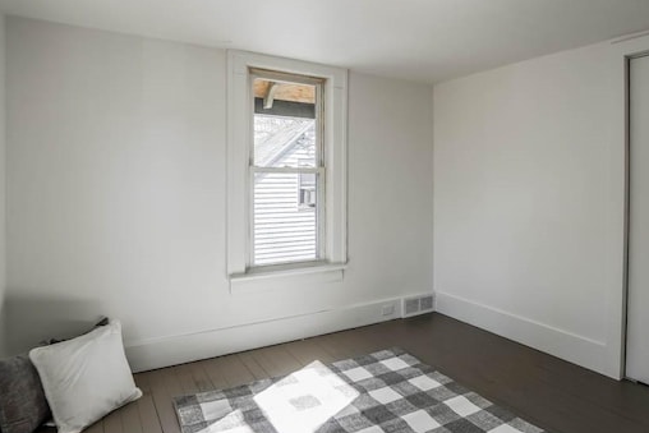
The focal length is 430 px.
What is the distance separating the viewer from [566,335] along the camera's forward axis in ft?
10.6

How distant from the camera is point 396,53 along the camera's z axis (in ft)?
11.1

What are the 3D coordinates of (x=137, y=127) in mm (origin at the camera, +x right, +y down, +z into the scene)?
(-1318, -633, 3156)

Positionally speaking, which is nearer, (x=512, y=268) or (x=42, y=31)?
(x=42, y=31)

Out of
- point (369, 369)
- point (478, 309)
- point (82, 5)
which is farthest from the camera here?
point (478, 309)

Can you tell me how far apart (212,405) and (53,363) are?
906 millimetres

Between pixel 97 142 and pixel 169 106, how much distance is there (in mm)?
543

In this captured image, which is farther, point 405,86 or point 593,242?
point 405,86

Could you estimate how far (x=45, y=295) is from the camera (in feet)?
9.65

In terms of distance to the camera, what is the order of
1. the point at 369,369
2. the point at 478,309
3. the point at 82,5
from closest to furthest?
the point at 82,5 < the point at 369,369 < the point at 478,309

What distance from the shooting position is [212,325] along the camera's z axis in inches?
136

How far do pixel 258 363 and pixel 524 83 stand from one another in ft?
10.3

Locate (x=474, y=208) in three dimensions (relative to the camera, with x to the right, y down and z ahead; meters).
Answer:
(1.45, -0.07, 4.04)

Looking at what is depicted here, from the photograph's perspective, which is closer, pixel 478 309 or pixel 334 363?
pixel 334 363

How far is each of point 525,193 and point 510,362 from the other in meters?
1.39

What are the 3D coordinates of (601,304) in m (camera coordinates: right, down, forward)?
(2.03, 0.65, 3.01)

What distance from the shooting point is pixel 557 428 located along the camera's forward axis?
233 centimetres

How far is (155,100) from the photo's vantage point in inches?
126

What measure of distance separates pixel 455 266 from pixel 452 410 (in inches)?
76.4

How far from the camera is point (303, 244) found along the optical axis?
3.93 meters

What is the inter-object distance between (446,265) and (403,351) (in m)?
1.26

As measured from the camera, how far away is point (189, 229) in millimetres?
3354

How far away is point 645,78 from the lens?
2.78 m
